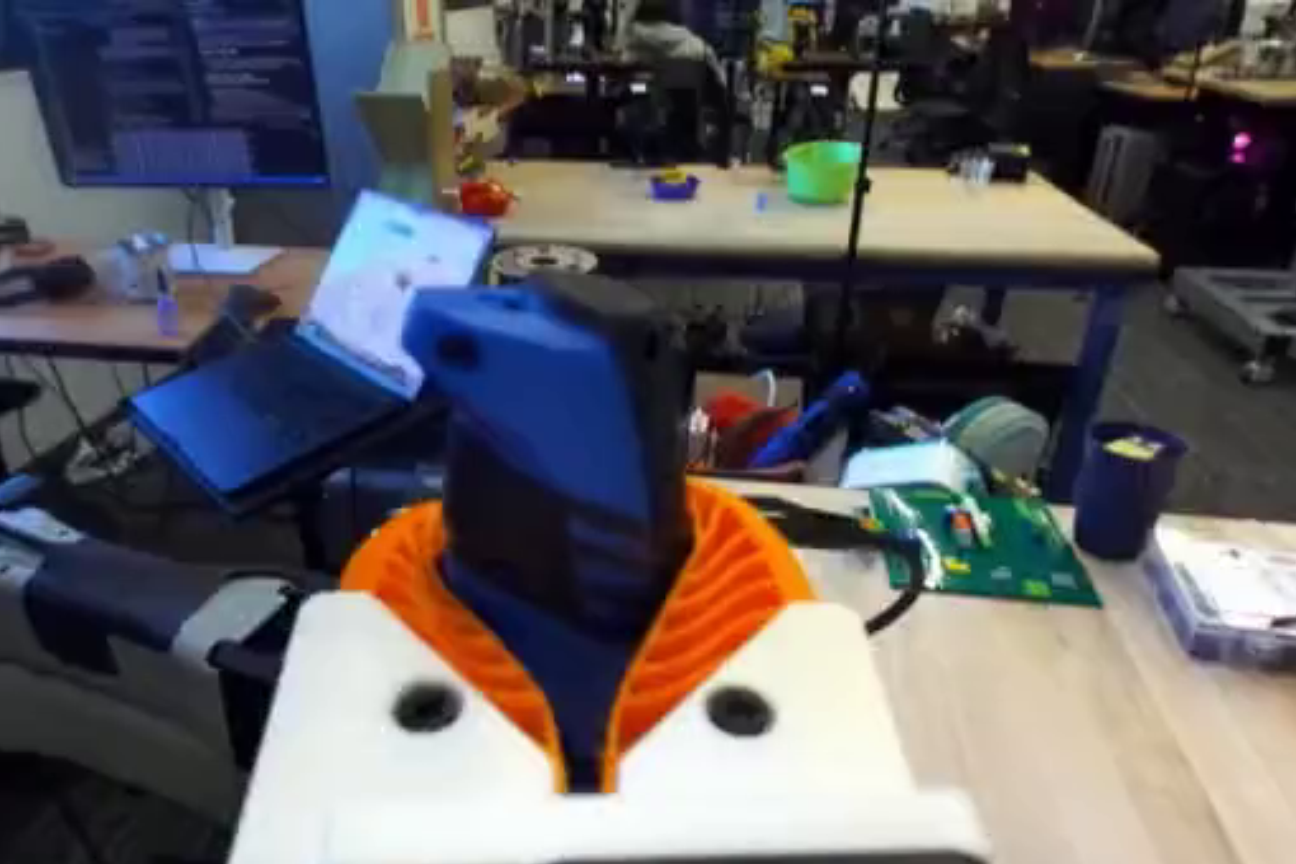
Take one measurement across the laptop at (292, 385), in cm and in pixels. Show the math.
Real size ≈ 42.3 cm
Edges: (192, 475), (476, 221)
Size in pixels = √((476 - 192)² + (475 - 221)²) = 381 px
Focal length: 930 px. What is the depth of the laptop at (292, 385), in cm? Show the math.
Depth = focal length · real size / size in pixels = 930 · 42.3 / 381 = 103.3 cm
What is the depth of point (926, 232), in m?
2.232
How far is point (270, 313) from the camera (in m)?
1.652
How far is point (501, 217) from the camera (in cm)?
238.5
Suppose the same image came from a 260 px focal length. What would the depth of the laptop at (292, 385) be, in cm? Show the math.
Depth = focal length · real size / size in pixels = 260 · 42.3 / 381 = 28.9 cm
